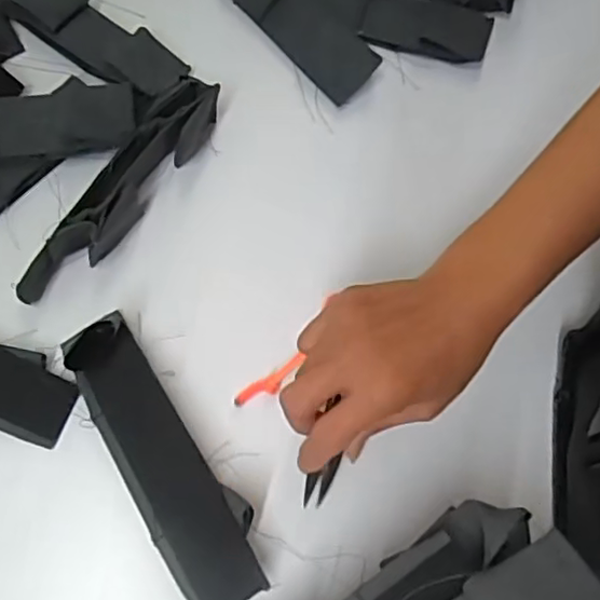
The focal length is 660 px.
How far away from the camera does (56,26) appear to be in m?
0.49

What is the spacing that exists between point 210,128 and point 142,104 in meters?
0.05

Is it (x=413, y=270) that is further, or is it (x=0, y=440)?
(x=413, y=270)

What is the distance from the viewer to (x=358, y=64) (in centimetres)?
48.8

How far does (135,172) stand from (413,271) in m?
0.22

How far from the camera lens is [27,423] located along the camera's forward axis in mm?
402

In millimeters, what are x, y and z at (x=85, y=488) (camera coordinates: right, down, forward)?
(-134, 117, 402)

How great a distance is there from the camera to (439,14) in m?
0.52

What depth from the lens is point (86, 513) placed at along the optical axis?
40.0 centimetres

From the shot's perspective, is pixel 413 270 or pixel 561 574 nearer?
pixel 561 574

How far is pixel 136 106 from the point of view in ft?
1.56

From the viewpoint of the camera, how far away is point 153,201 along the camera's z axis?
1.540 ft

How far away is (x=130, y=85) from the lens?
0.47 meters

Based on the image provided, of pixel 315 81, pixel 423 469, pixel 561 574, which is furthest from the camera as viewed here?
pixel 315 81

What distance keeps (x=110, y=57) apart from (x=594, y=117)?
0.33 metres

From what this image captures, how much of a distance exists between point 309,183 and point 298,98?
0.07m

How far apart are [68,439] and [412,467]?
0.22 meters

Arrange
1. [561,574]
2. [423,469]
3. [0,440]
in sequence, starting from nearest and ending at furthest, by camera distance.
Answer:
1. [561,574]
2. [0,440]
3. [423,469]

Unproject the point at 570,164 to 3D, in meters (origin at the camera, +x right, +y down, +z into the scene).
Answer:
(0.129, -0.066, 0.333)

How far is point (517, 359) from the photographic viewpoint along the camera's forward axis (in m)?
0.47

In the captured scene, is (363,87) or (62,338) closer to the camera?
(62,338)

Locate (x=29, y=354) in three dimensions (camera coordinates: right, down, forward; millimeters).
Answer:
(-175, 35, 411)

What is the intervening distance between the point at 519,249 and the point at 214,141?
0.25 meters
